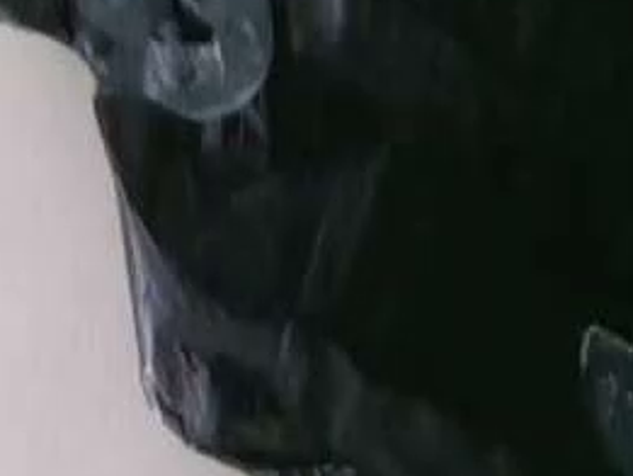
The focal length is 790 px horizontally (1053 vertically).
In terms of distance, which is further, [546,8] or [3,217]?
[3,217]

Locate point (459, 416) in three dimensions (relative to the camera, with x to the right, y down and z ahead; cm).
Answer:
(5.4, 5.3, 32.7)

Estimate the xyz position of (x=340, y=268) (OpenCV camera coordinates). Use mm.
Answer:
(7, 9, 306)

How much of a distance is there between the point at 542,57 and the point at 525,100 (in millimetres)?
11

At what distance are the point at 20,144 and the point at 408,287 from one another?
17.6cm

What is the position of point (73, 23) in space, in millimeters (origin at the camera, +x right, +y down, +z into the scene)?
(-83, -56, 264)

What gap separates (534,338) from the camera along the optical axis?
0.305 metres

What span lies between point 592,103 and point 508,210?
1.43 inches

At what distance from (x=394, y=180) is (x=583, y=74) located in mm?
62

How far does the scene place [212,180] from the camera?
0.293 m

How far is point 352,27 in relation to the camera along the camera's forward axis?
26.5 cm

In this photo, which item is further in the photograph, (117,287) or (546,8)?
(117,287)

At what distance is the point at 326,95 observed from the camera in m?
0.277

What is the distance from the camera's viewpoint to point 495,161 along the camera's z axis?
0.277m

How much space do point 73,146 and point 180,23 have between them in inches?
3.92

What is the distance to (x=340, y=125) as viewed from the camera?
28.1 centimetres

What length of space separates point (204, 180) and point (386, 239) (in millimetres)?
68

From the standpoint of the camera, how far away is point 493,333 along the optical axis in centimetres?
30.7

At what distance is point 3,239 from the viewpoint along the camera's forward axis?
36.7cm

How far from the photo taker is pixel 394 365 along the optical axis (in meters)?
0.322
